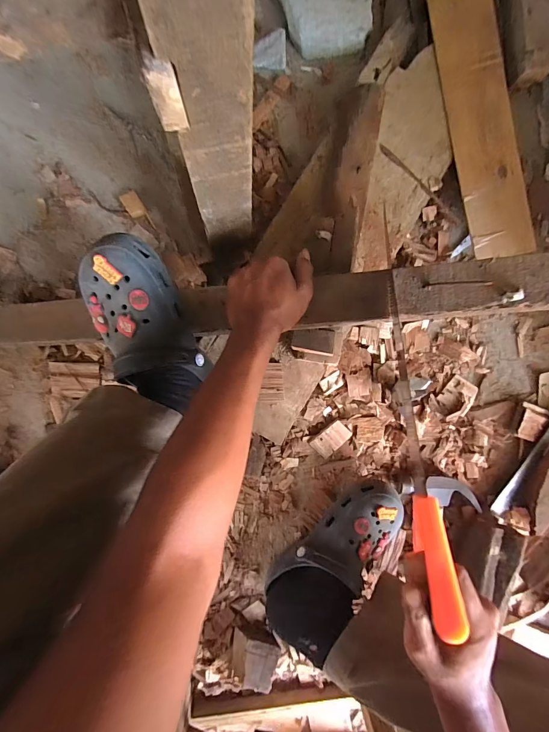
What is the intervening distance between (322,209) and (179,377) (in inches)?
12.48

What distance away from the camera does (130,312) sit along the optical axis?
38.7cm

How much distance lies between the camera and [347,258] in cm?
44.5

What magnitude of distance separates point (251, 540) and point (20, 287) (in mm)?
544

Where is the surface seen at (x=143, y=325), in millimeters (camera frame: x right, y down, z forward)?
(-145, -45, 381)

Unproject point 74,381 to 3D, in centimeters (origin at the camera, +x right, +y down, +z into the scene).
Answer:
(-31.6, 2.5, 54.2)

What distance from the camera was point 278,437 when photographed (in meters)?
0.533

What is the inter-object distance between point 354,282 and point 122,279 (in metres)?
0.261

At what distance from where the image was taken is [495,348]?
57.1 cm

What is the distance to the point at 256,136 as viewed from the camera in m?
0.546

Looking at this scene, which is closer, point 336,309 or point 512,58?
point 336,309

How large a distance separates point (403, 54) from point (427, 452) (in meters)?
0.624

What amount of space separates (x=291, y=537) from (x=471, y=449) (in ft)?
1.076

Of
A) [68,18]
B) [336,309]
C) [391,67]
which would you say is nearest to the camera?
[68,18]

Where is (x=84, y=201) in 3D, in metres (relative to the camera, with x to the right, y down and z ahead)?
(-0.300, -0.259, 0.543)

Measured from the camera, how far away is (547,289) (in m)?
0.369

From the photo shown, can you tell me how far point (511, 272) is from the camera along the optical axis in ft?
1.228

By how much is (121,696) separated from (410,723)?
0.399 m

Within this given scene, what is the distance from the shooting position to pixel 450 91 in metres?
0.521

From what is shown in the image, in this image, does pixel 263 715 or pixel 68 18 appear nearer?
pixel 68 18

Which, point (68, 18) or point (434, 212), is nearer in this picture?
point (68, 18)

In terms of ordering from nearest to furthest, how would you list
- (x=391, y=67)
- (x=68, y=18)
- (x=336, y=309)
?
(x=68, y=18) < (x=336, y=309) < (x=391, y=67)

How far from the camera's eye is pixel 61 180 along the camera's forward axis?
0.540 metres
